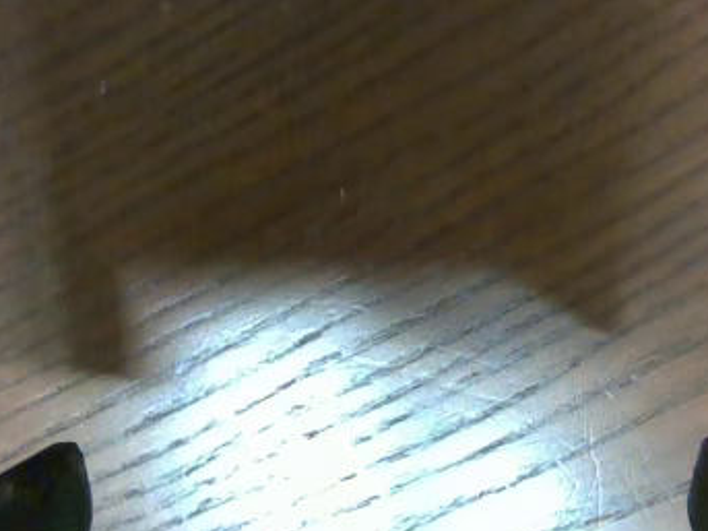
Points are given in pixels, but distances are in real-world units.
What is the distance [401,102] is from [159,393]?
6.4 centimetres

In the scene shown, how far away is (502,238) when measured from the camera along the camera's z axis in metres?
0.11

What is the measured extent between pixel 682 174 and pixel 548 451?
5.4 centimetres

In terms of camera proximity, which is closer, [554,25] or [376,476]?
[554,25]

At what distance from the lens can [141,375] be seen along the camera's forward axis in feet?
0.38

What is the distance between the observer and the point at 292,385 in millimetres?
118

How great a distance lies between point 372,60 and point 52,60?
49mm

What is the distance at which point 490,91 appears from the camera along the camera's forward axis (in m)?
0.10

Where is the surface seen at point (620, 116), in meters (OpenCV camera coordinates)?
(0.043, -0.024, 0.105)

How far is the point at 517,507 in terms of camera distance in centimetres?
12.5

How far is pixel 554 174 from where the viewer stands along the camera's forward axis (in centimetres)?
10.8

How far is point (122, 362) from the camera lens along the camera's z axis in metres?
0.12

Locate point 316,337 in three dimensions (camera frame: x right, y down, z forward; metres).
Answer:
(-0.006, 0.012, 0.116)

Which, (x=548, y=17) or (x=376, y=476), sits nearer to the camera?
(x=548, y=17)

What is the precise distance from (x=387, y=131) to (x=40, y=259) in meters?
0.06

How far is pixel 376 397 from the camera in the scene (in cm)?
11.8

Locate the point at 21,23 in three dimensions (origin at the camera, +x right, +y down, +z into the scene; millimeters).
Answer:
(-50, -36, 101)

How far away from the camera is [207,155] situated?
107 mm

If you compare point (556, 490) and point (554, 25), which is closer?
point (554, 25)

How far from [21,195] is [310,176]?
4.6 centimetres
